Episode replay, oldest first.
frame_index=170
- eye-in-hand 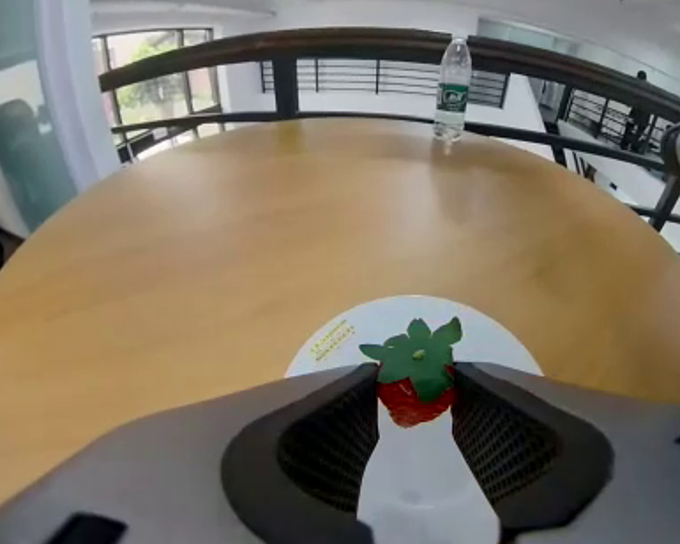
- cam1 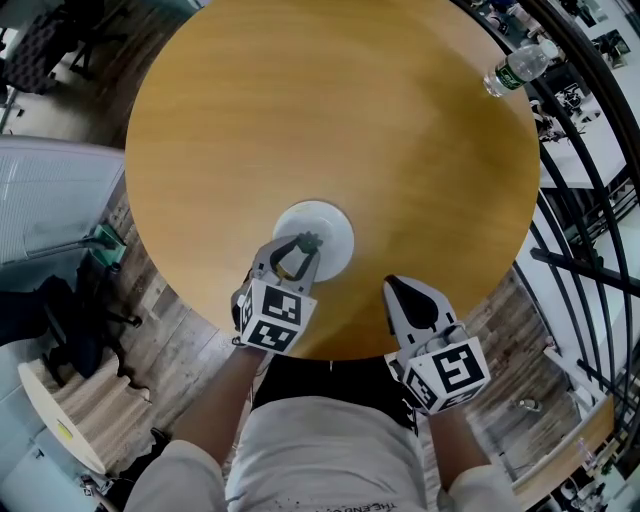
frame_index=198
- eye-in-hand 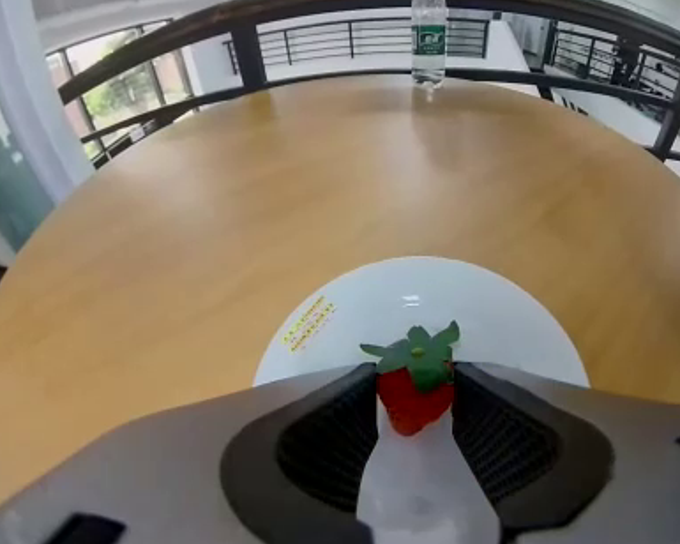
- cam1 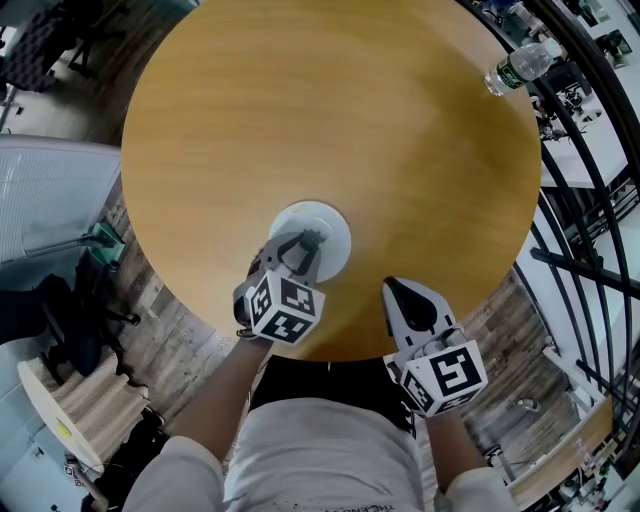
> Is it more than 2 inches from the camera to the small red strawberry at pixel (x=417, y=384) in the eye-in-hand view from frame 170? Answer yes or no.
yes
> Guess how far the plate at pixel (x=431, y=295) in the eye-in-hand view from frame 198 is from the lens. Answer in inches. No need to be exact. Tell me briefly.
5 inches.
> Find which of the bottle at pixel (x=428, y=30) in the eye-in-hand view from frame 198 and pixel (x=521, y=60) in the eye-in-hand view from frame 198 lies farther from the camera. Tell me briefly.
Pixel (x=521, y=60) in the eye-in-hand view from frame 198, by depth.
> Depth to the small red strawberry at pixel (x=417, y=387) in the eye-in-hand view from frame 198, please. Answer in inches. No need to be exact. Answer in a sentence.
I'd say 4 inches.
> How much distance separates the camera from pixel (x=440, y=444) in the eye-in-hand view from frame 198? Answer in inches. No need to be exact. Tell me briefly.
Roughly 3 inches.
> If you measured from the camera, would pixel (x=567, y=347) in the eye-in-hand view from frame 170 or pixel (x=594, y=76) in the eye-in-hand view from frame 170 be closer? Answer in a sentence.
Pixel (x=567, y=347) in the eye-in-hand view from frame 170 is closest.
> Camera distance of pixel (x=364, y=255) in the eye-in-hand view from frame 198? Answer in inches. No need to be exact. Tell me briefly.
7 inches.
